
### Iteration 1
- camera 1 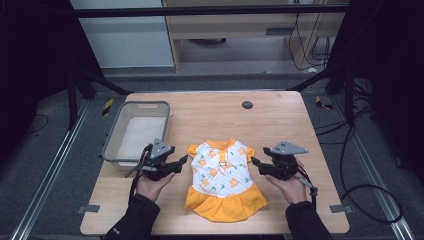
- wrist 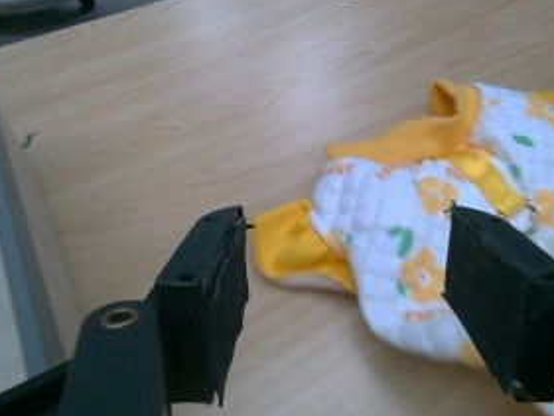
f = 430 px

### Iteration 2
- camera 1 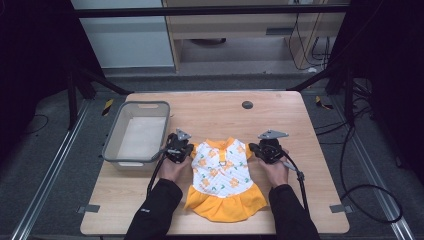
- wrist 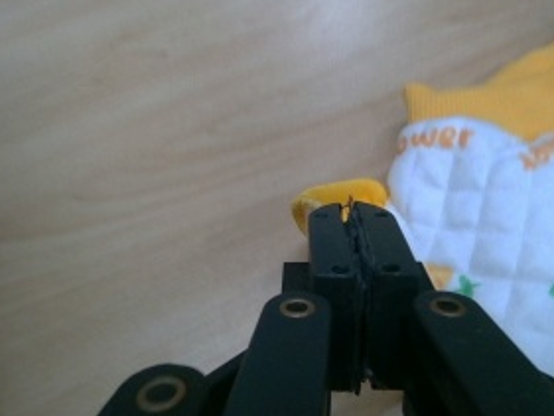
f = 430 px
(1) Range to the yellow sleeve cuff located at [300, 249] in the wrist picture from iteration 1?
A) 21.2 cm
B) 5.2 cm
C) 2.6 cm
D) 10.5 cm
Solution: A) 21.2 cm
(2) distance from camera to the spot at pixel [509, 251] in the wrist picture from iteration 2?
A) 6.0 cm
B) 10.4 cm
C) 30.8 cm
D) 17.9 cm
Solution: B) 10.4 cm
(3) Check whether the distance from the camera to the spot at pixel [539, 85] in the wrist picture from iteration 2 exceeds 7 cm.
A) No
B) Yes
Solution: B) Yes
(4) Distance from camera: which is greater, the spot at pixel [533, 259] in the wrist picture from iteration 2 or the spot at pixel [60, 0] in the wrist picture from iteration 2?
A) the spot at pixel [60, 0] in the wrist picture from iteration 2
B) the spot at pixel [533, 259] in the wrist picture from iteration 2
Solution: A) the spot at pixel [60, 0] in the wrist picture from iteration 2
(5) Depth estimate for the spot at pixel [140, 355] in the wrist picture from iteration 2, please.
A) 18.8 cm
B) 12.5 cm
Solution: B) 12.5 cm
